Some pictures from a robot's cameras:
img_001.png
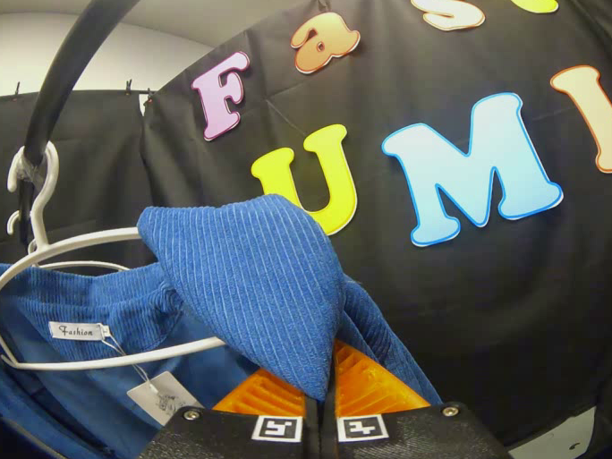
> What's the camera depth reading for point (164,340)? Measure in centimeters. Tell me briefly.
19.3 cm, roughly.
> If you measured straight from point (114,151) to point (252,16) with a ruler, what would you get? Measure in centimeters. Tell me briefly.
~284.4 cm
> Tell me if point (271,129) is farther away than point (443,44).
Yes
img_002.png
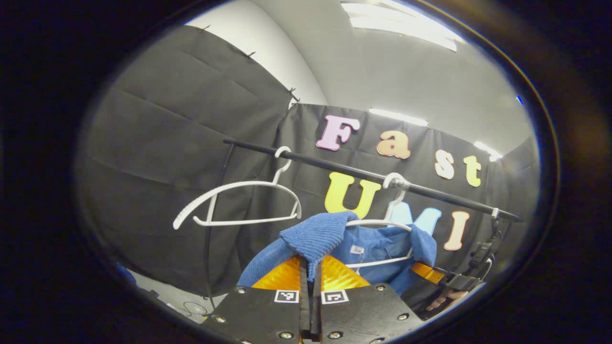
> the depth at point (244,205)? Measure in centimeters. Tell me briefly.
Around 94.1 cm.
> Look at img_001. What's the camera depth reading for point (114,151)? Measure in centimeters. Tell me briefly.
Roughly 115.6 cm from the viewpoint.
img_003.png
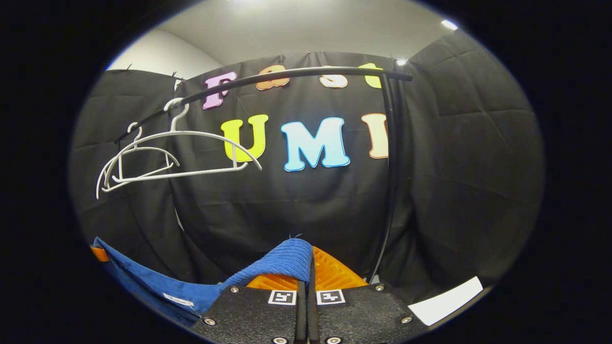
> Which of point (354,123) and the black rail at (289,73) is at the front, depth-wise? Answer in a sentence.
That would be the black rail at (289,73).
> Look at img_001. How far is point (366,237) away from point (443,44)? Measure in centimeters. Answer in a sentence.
I'd say 60.8 cm.
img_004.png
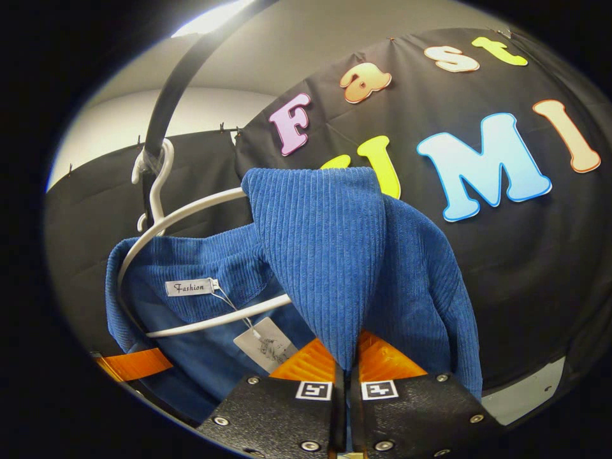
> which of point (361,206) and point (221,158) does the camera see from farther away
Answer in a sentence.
Point (221,158) is more distant.
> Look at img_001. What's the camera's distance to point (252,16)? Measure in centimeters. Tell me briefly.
Around 251.5 cm.
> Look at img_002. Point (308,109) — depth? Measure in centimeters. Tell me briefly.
Somewhere near 123.3 cm.
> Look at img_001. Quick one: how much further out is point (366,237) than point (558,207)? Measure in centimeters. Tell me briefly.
Around 26.0 cm, I think.
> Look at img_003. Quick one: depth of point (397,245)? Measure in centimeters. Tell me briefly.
Looks like 86.4 cm.
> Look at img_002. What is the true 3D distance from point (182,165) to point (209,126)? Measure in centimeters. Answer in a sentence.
The distance is about 30.9 cm.
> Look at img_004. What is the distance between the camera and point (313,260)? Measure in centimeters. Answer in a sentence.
That's 11.1 cm.
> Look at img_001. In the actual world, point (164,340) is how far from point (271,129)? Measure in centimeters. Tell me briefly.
~80.7 cm
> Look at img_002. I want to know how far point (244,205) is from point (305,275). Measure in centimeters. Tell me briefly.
Roughly 96.3 cm in a straight line.
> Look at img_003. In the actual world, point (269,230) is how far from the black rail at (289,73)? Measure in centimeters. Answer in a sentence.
I get 90.4 cm.
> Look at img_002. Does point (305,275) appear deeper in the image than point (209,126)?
No
